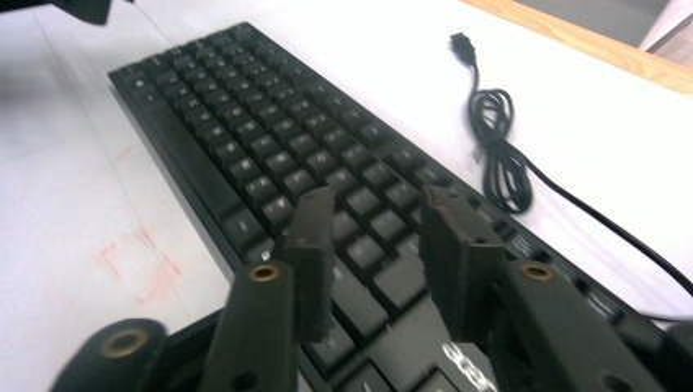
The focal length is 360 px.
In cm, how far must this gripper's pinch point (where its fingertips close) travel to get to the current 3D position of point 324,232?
3.6

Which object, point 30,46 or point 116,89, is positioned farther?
point 30,46

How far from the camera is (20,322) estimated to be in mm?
168

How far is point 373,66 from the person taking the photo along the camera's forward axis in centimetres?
31.0

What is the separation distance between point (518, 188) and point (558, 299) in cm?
15.2

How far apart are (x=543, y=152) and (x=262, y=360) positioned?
0.819 feet

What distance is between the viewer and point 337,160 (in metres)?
0.212

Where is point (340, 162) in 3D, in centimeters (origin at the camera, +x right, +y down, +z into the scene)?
(-0.3, -1.9, 21.1)

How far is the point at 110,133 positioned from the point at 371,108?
192 mm

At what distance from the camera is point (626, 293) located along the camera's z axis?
0.587 feet

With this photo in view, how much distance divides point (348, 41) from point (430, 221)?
288mm

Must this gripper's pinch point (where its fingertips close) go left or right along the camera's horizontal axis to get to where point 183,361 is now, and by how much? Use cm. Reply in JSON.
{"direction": "left", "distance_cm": 3.7}

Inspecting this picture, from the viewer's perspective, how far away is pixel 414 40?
0.339 m

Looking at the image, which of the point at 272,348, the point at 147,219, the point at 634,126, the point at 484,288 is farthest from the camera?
the point at 634,126

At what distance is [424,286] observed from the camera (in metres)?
0.158

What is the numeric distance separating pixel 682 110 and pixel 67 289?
43.3 cm

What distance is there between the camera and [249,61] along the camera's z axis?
0.275 metres

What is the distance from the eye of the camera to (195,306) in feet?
0.570

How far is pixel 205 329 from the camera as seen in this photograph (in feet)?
0.214

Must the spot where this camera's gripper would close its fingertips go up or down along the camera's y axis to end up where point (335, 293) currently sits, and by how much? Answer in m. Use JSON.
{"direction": "down", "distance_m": 0.037}

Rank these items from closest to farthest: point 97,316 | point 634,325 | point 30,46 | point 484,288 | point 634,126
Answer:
point 484,288, point 634,325, point 97,316, point 634,126, point 30,46

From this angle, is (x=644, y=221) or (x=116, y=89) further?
(x=116, y=89)

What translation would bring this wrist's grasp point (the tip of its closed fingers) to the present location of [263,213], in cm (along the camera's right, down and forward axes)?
(-5.1, 0.3, 7.2)

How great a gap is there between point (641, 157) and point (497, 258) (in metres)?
0.246

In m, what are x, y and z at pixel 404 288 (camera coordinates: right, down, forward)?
(0.026, 0.041, 0.157)

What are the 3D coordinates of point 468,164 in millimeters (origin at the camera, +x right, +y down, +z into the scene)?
(82, -21, 237)
